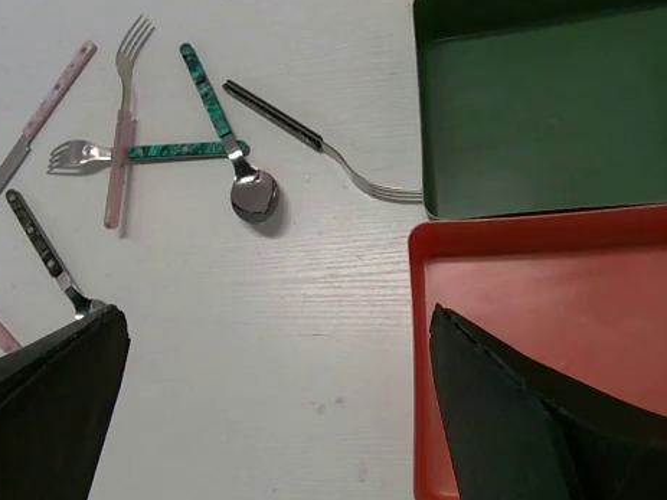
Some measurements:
The camera is separated from the spot at pixel x=310, y=284 by 0.448 m.
Relative to the camera, the spot at pixel x=644, y=9 sits at a depth of 0.434 m.
The distance between the lens and the spot at pixel x=275, y=159 is 0.484 m.
